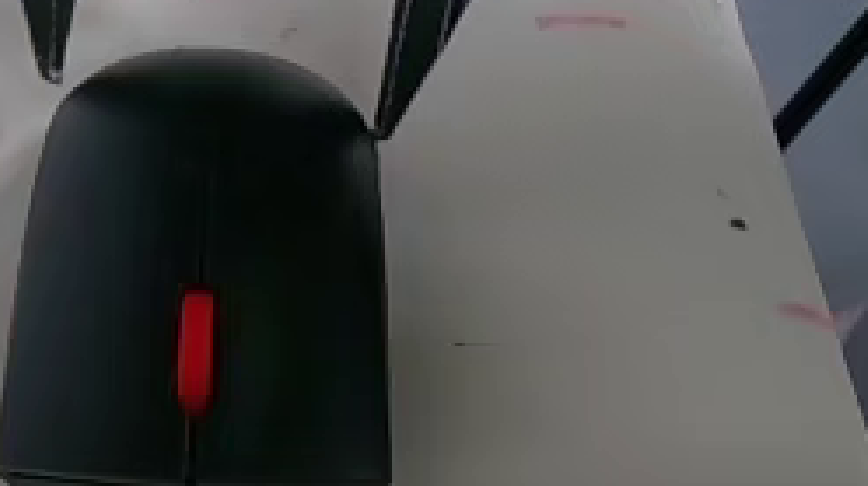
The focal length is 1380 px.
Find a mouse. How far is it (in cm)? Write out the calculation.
Pixel: (197, 330)
Edge pixels: (19, 281), (383, 281)
Size in pixels = 383 − 19 = 364 px
Actual size ≈ 5.9 cm
Distance = focal length × actual size / size in pixels = 1380 × 5.9 / 364 = 22.4 cm
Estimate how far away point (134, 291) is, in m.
0.218
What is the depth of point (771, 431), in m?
0.233
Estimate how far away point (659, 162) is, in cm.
28.0
